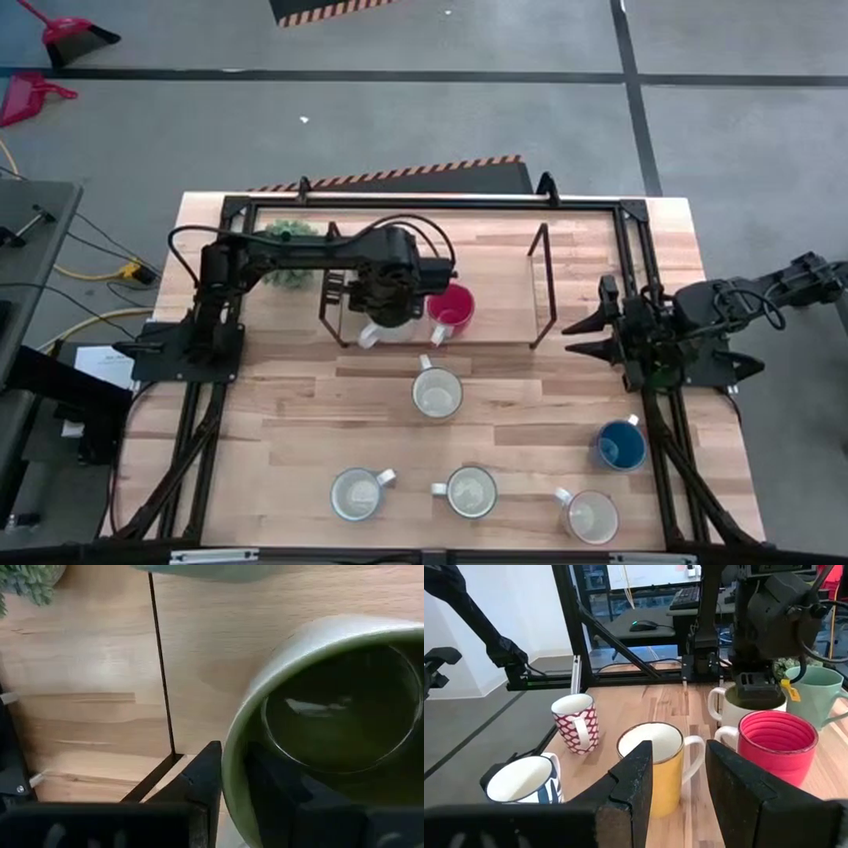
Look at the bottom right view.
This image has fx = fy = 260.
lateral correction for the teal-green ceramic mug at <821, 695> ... Right
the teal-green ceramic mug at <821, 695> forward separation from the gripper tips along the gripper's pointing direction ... 28.9 cm
